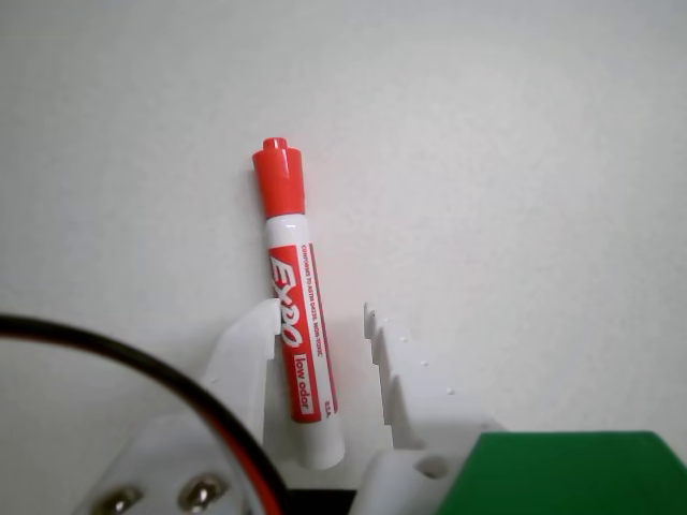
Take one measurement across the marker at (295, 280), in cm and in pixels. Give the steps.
Physical size ≈ 12.7 cm
Opposite edges: (274, 139), (323, 468)
Apparent size = √((323 − 274)² + (468 − 139)²) = 333 px
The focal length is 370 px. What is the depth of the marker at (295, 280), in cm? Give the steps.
Distance from the camera = focal length × physical size ÷ apparent size = 370 × 12.7 ÷ 333 = 14.1 cm
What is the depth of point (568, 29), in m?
0.156
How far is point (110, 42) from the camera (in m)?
0.157
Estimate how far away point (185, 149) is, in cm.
15.6
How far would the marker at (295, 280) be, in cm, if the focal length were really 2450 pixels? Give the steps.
Distance from the camera = focal length × physical size ÷ apparent size = 2450 × 12.7 ÷ 333 = 93.4 cm
